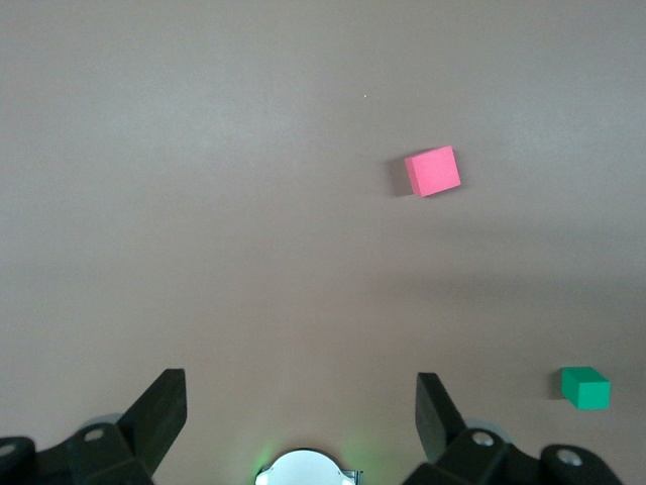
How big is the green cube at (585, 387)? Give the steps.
True span ≈ 7.0 cm
Edge pixels: (585, 367), (585, 409)
Span in the image = 409 - 367 = 42 px
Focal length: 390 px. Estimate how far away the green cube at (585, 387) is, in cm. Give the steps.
Distance from the camera = focal length × true span / span in the image = 390 × 7.0 / 42 = 65.0 cm
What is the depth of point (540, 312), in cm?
66.7
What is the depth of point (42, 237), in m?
0.672
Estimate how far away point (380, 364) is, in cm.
69.9
